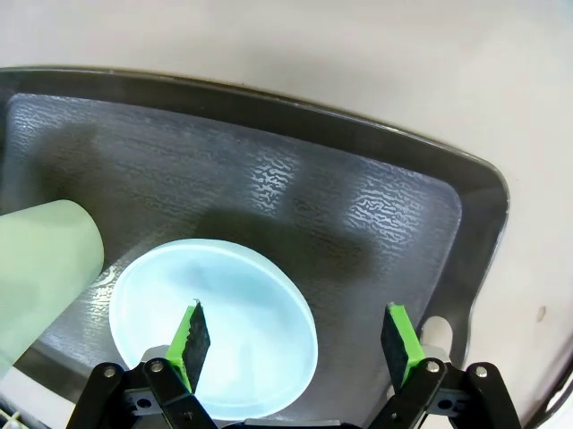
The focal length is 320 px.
Not the pixel distance, the real one: how far is point 544,131 from point 371,309?
About 17.4 centimeters.
what depth is point 260,164 at
About 18.3 centimeters.
Give the pixel coordinates of a dark brown tray. Write "unknown" for anything that's not in the picture.
357,196
